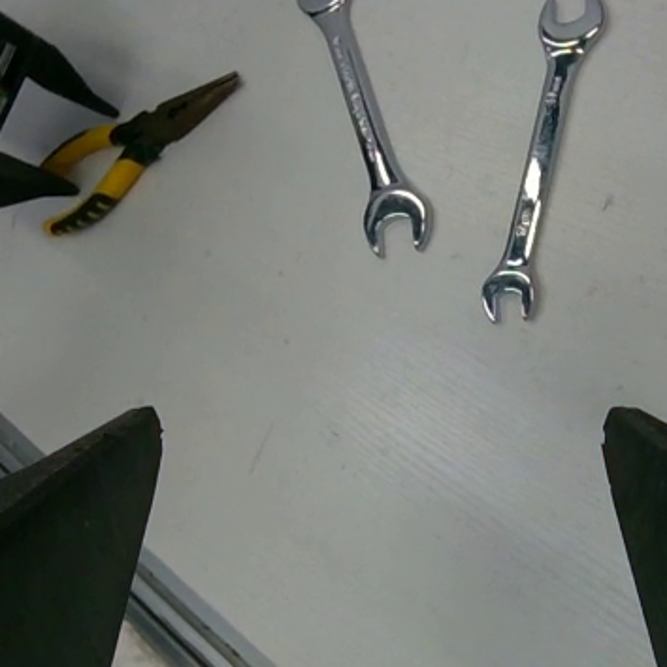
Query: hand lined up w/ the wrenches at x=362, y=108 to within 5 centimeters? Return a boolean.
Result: false
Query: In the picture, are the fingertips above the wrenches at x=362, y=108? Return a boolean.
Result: false
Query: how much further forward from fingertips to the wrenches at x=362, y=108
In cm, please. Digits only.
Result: 24.1
